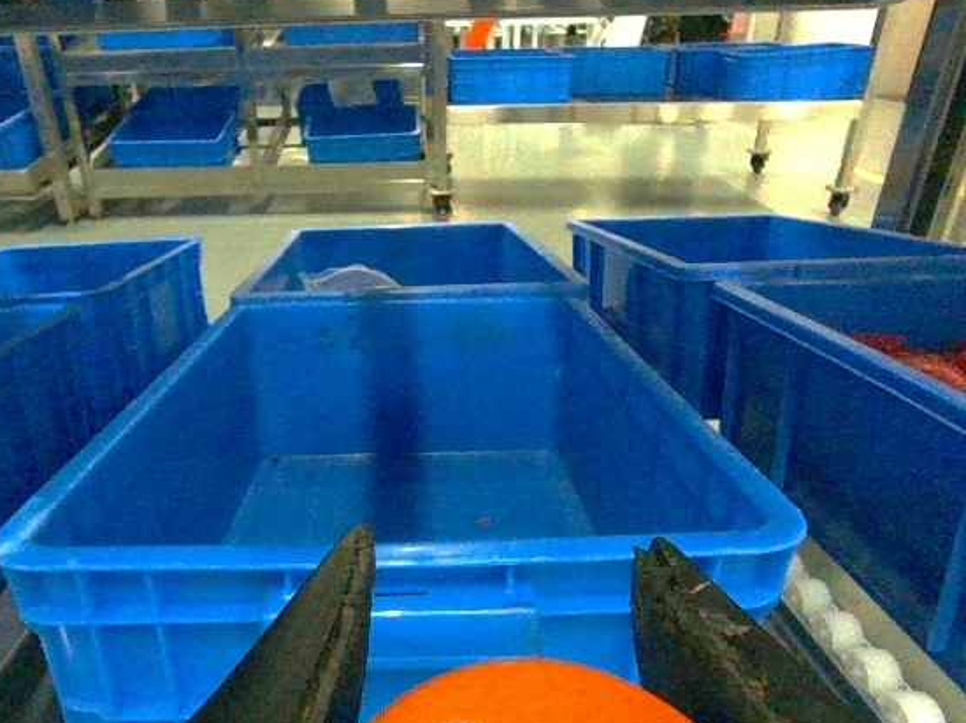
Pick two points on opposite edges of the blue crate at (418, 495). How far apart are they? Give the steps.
True size ~ 33.2 cm
Edge pixels: (8, 580), (713, 434)
Size in pixels = sqrt((713 - 8)**2 + (580 - 434)**2) = 720 px
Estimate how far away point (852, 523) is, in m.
0.53
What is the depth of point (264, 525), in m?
0.60
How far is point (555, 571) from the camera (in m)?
0.27
